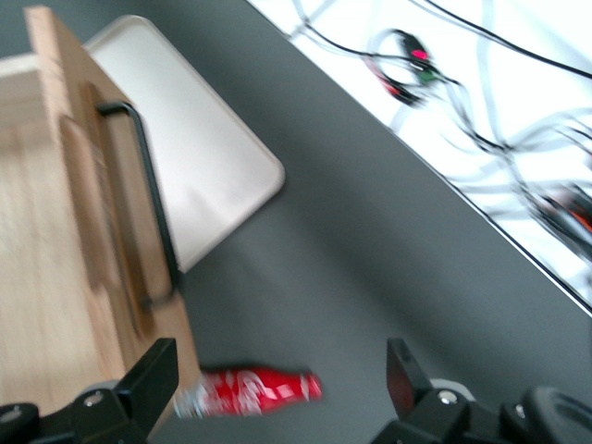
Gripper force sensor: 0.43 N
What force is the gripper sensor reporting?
The gripper force sensor reports 0.43 N.
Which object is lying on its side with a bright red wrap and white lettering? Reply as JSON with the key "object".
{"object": "bottle"}
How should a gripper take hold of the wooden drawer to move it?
By its black handle, pulling gently
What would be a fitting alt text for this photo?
A robot's gripper camera looks down at a grey surface with an open wooden drawer, a red-labelled bottle, a pale rounded slab and some tangled cables.
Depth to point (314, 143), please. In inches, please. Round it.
Estimated at 22 inches.
